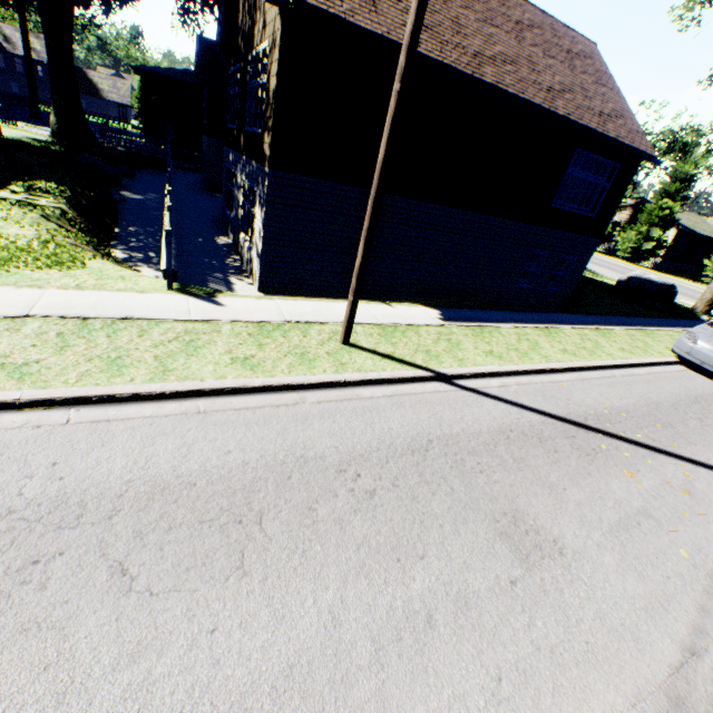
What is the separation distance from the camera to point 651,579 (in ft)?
12.4

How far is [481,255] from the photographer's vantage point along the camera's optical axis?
1405 centimetres

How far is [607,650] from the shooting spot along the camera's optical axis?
3059mm

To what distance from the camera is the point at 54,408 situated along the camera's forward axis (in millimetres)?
4090

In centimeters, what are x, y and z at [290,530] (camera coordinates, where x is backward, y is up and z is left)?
(-339, -166, 63)

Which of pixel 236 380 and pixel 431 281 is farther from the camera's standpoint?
pixel 431 281

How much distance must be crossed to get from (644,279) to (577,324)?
1354 centimetres

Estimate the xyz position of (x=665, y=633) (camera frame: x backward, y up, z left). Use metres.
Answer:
(-3.30, -2.56, -2.86)

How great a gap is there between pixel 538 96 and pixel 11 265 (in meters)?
15.1

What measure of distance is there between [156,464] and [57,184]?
52.0 feet

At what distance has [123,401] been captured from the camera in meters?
4.42

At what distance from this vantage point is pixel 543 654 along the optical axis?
2916 mm

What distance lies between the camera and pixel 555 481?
482cm

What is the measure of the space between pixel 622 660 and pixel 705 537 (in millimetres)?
2646

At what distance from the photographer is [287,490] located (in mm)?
3783

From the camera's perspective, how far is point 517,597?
3291mm

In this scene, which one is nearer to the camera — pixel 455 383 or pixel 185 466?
pixel 185 466

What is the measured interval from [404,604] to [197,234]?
1631 cm

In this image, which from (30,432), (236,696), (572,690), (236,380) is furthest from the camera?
(236,380)

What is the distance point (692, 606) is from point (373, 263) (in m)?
10.8

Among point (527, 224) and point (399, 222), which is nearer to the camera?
point (399, 222)

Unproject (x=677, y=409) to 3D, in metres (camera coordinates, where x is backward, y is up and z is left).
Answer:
(-7.81, -1.16, -7.04)

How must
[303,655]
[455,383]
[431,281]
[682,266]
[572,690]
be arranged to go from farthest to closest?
[682,266], [431,281], [455,383], [572,690], [303,655]
